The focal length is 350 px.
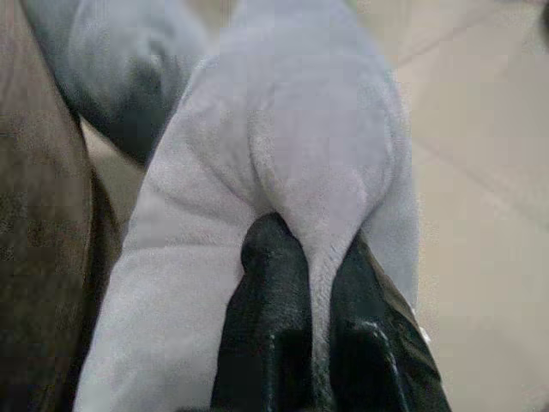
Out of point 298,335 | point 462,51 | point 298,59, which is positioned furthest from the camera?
point 462,51

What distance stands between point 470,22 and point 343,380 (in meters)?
1.21

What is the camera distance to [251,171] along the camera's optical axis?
100mm

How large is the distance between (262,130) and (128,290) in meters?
0.06

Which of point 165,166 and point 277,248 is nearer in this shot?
point 277,248

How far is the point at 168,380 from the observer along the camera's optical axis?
83 millimetres

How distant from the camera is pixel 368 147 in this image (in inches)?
3.28

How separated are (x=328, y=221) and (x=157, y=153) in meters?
0.08

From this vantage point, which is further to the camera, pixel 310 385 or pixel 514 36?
pixel 514 36

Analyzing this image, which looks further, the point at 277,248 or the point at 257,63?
the point at 257,63

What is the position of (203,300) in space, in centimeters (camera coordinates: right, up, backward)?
(-2.0, -2.6, -9.6)

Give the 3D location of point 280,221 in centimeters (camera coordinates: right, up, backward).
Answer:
(0.1, -0.4, -7.9)

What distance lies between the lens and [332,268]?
0.06 metres

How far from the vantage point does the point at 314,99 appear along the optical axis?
91 millimetres

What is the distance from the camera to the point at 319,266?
6.4 cm

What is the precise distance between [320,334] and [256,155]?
0.05 metres

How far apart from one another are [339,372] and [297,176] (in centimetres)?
4.0

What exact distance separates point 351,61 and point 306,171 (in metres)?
0.05

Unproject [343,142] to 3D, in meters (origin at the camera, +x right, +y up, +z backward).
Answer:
(0.015, 0.015, -0.081)

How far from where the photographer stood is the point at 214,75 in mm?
120

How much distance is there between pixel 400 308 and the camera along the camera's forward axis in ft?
0.20

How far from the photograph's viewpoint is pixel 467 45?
0.93m

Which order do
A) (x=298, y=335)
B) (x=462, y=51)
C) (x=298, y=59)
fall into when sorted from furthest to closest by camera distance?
(x=462, y=51) → (x=298, y=59) → (x=298, y=335)
